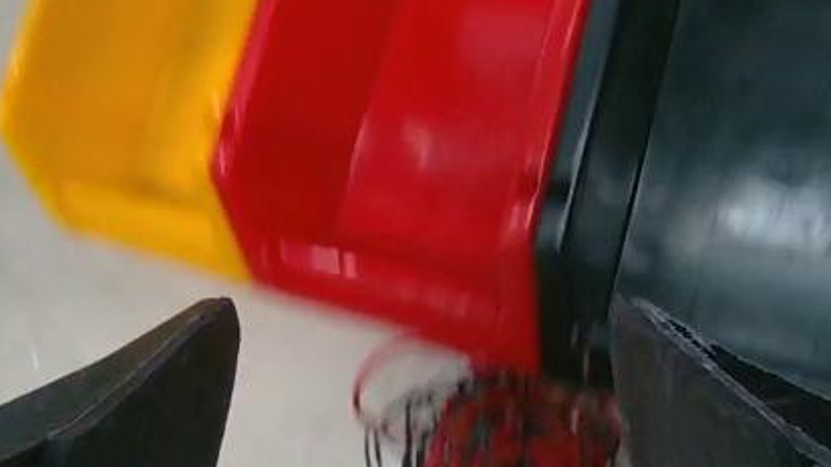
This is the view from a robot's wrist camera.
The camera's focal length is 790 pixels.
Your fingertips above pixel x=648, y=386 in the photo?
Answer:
Yes.
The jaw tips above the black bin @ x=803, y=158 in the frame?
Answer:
No.
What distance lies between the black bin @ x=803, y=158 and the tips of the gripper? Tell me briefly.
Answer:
About 7.5 inches from the black bin.
